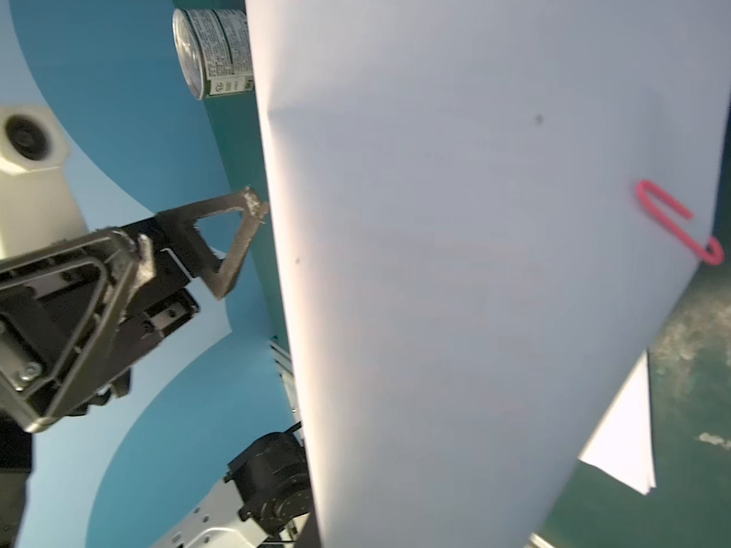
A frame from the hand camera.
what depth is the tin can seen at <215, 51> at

37.4 centimeters, roughly.

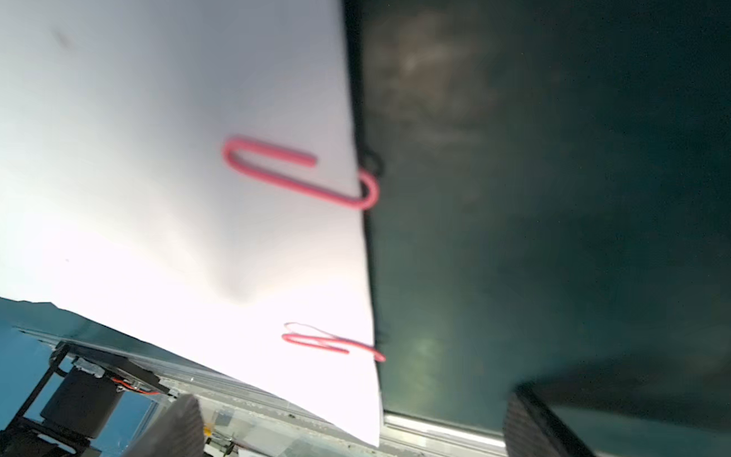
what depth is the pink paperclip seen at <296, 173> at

5.8 centimeters, roughly.

